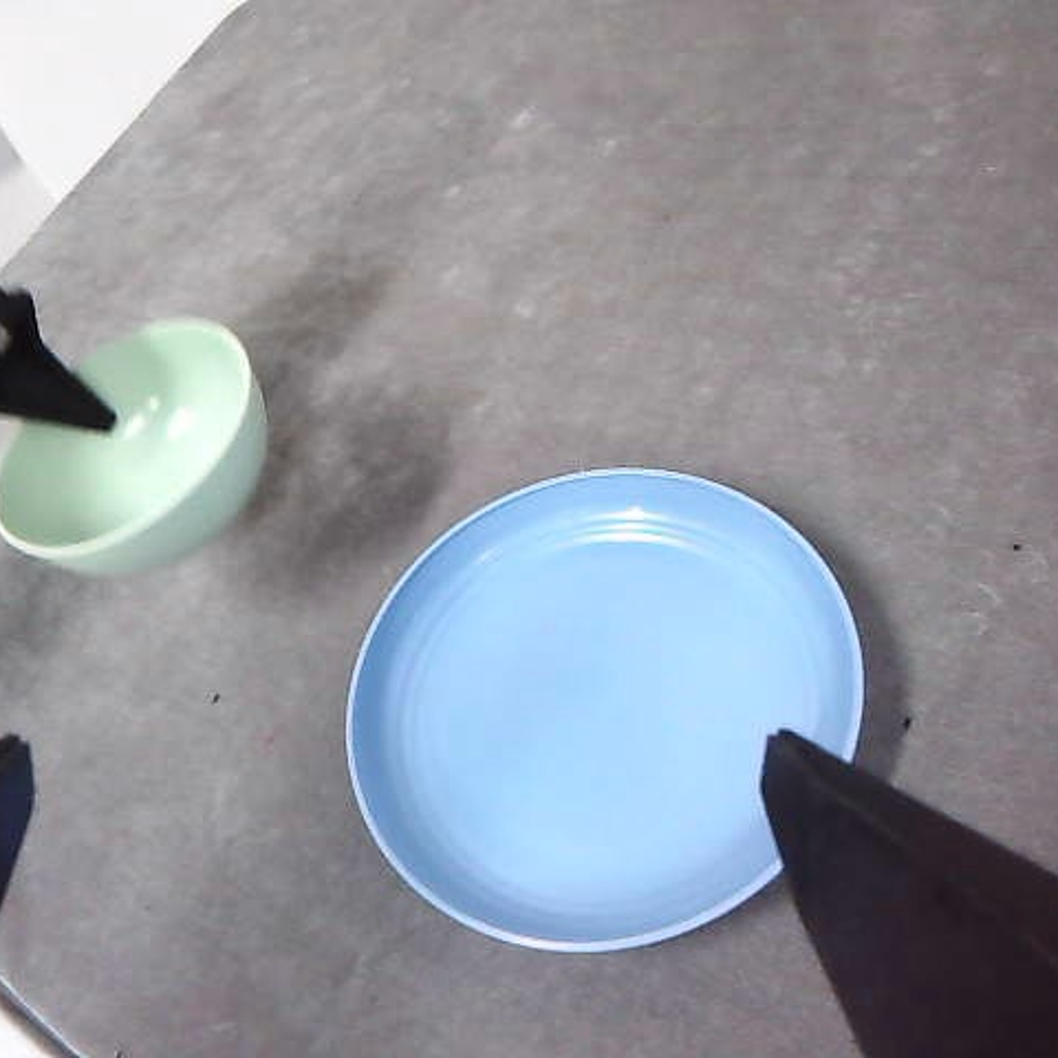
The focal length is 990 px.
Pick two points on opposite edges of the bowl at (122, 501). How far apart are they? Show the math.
Actual size ≈ 12.9 cm
Edge pixels: (43, 559), (243, 351)
Size in the image = √((243 − 43)² + (559 − 351)²) = 289 px
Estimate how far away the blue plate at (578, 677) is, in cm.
38.3
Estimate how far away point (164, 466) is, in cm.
50.5
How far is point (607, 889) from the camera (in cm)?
35.4
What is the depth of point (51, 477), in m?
0.489
